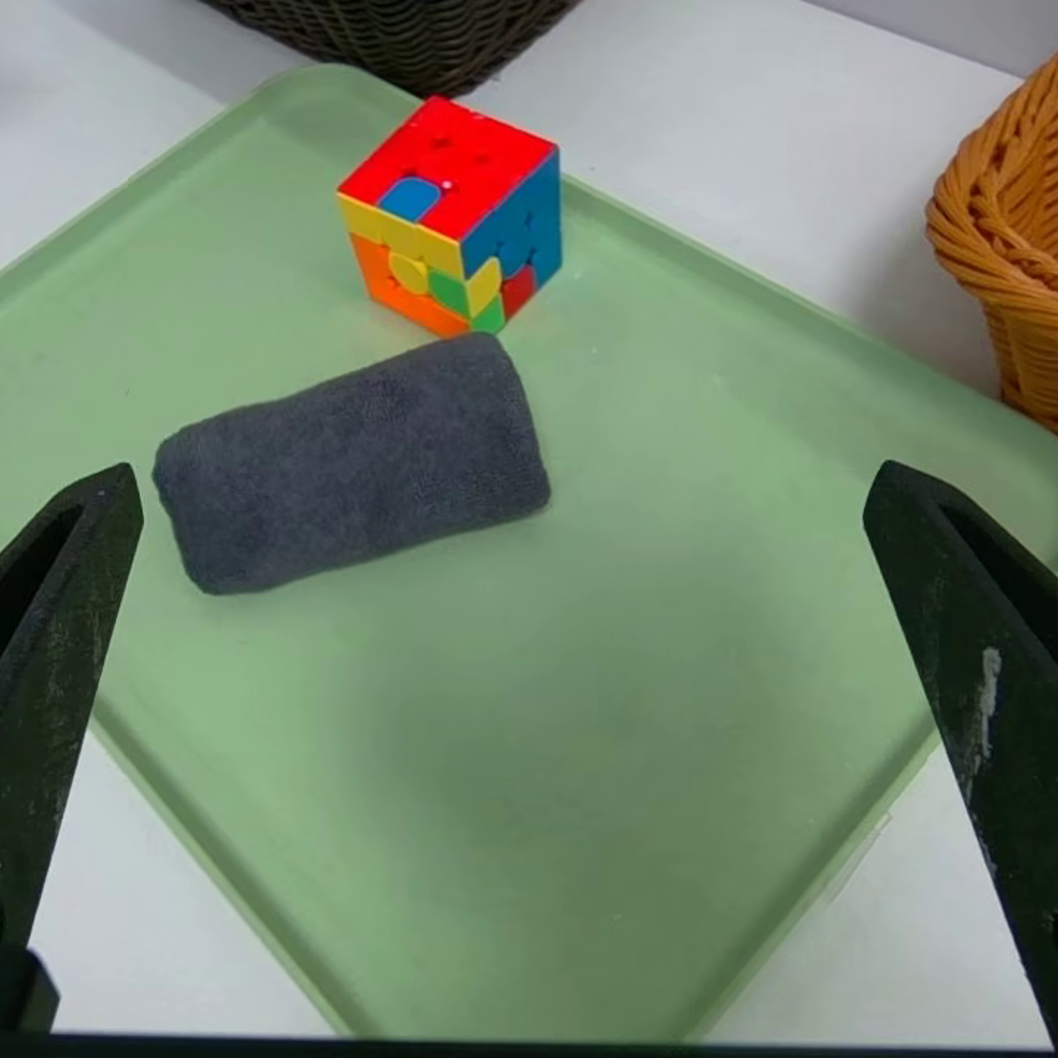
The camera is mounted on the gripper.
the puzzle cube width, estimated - 0.082 m.
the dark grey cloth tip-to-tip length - 0.113 m.
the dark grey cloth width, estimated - 0.057 m.
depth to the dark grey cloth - 0.285 m.
